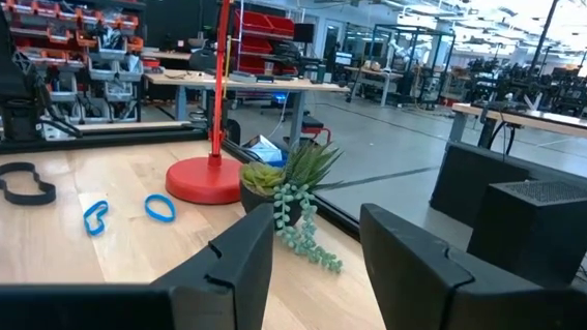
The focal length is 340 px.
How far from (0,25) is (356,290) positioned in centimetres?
62.7

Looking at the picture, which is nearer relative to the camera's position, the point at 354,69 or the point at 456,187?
the point at 456,187

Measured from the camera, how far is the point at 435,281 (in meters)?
0.06

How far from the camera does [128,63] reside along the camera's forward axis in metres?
2.10

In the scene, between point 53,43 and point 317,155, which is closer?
point 317,155

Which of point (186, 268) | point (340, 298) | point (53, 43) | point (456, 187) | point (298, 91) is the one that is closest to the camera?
point (186, 268)

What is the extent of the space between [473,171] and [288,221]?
2367 mm

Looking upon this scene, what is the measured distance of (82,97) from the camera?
201.0 centimetres

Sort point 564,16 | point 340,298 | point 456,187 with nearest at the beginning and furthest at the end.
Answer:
point 340,298, point 456,187, point 564,16

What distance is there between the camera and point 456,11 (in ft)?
17.10

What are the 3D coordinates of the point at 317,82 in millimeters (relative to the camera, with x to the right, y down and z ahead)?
(232, -814, 3281)

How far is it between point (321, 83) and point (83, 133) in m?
2.73

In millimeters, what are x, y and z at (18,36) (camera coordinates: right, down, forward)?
(-1507, -702, 1750)

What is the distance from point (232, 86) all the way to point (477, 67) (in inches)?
158.98

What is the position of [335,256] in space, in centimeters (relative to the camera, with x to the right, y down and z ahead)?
(5.3, 11.4, 42.4)

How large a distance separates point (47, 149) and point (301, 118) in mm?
2837

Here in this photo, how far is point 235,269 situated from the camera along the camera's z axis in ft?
0.21

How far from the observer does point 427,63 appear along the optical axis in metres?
5.32

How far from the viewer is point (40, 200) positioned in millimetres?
436

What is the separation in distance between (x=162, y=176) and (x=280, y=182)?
10.00 inches

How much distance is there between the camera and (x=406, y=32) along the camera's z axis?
5.27 metres

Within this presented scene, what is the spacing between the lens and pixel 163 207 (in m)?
0.48

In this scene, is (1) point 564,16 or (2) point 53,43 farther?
(1) point 564,16
